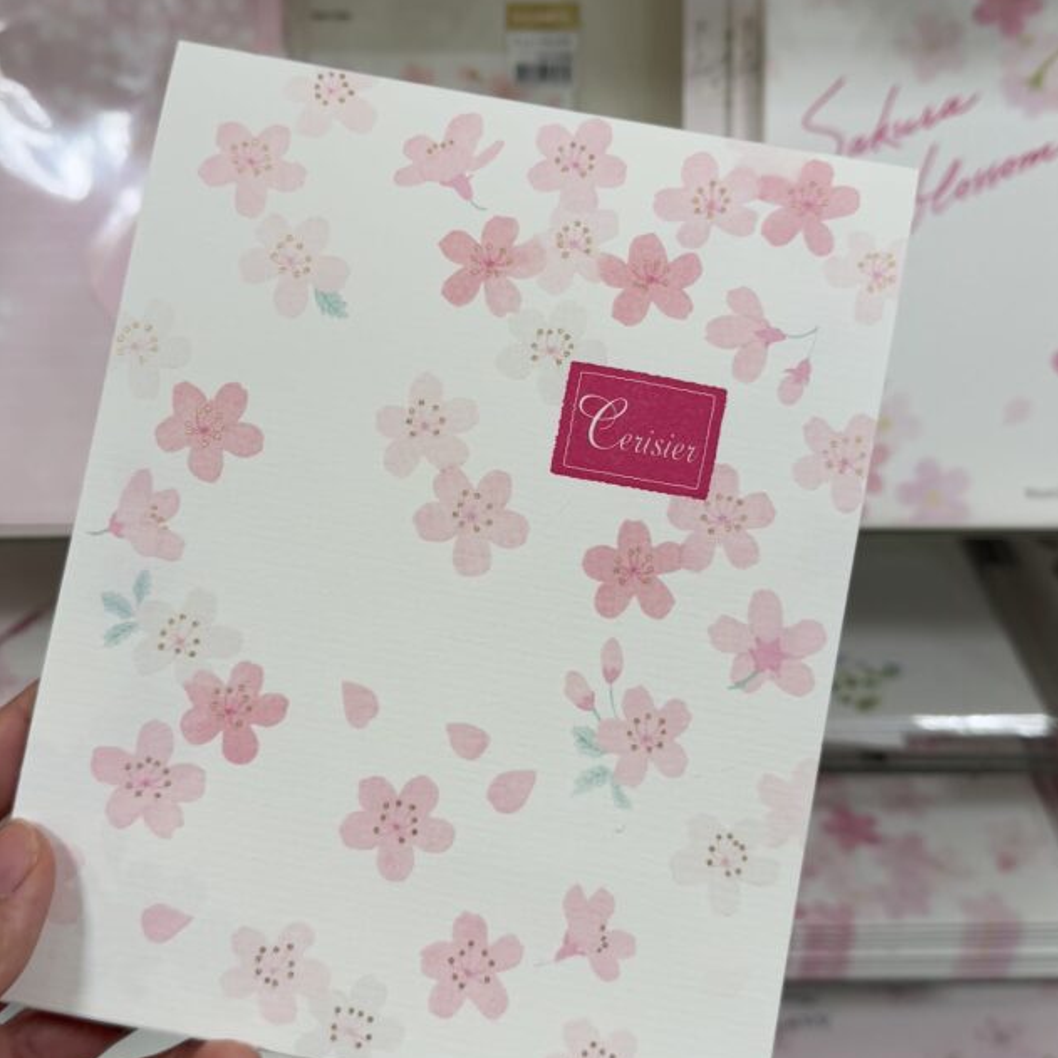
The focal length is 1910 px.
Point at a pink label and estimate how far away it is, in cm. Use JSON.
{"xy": [639, 430], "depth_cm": 43.5}
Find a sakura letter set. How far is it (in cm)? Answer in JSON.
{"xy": [460, 594], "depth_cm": 43.4}
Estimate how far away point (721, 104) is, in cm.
56.3
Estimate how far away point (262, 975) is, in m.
0.433
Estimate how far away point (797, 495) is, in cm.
43.3
